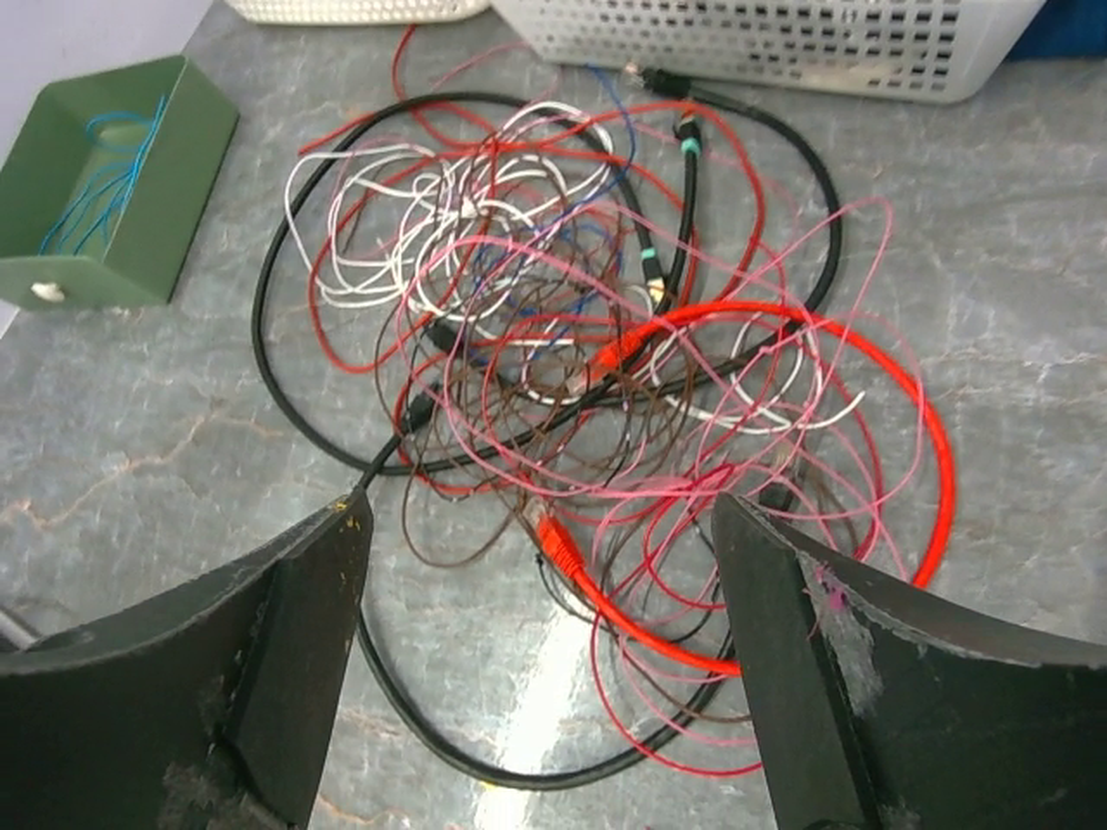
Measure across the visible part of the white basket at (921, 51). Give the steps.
True size ≈ 27.4 cm
Edge pixels: (537, 51), (1007, 51)
Size in pixels = 1007 - 537 = 470 px
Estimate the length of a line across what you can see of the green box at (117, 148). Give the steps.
True size ≈ 21.5 cm
Edge pixels: (58, 306), (151, 60)
Size in pixels = √((151 - 58)² + (306 - 60)²) = 263 px
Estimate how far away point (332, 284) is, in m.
0.47
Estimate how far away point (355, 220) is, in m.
0.48
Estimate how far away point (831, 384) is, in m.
0.33
